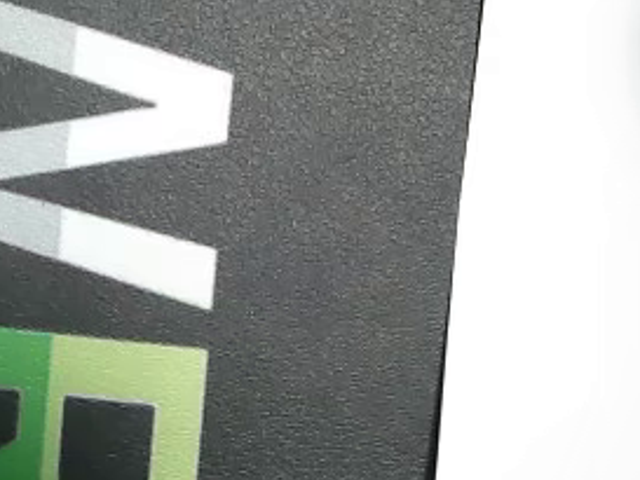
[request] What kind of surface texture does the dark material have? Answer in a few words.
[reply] Fine, pebbled grain
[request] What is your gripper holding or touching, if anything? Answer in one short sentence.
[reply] No gripper is visible in the photo, so I can't see it holding or touching anything.
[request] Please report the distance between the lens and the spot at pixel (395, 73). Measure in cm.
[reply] 12.2
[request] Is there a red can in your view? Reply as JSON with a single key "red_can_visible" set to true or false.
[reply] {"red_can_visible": false}
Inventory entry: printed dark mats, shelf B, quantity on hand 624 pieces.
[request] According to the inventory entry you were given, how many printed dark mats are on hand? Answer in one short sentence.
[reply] There are 624 pieces on hand.
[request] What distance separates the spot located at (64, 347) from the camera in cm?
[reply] 11.4
